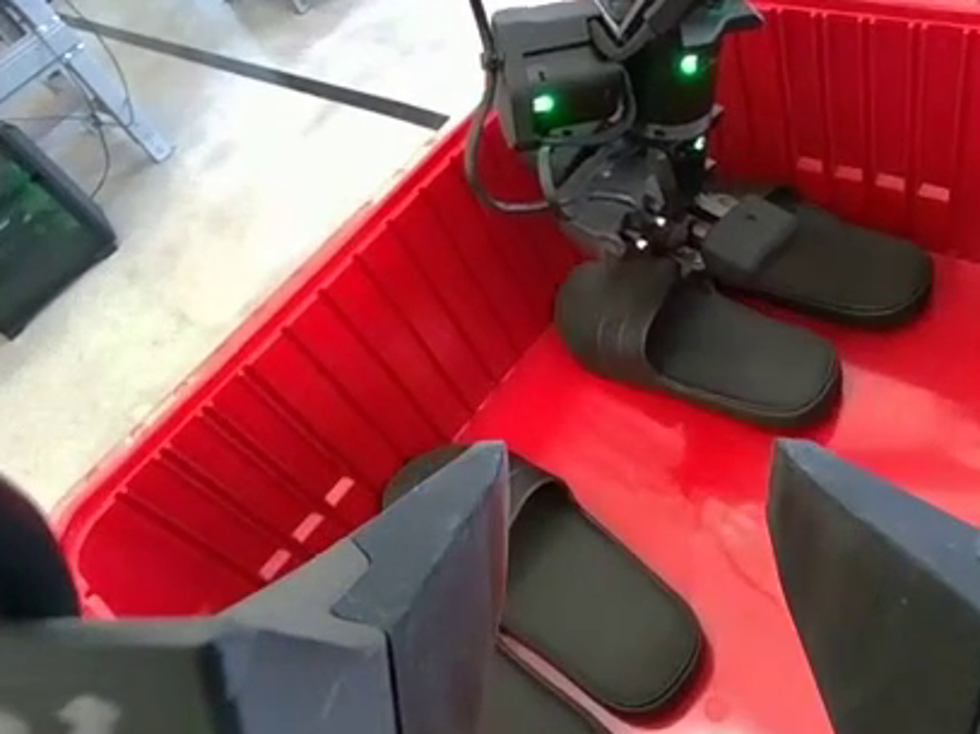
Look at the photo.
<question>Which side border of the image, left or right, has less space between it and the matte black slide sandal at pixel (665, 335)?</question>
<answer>right</answer>
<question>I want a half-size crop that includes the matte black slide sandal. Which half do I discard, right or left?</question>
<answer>left</answer>
